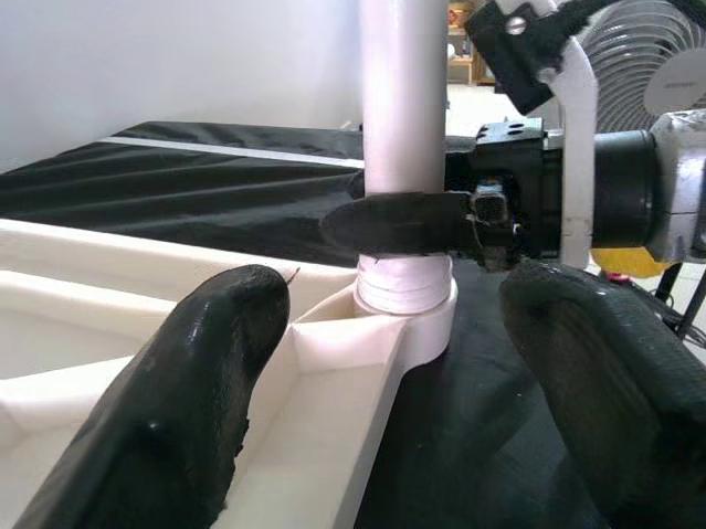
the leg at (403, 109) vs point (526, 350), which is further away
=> The leg at (403, 109).
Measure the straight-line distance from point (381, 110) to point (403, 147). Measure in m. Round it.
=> 0.02 m.
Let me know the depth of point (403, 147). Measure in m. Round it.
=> 0.18 m.
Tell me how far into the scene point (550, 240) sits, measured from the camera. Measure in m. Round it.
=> 0.17 m.
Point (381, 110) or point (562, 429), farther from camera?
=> Point (381, 110).
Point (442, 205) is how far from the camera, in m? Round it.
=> 0.17 m.
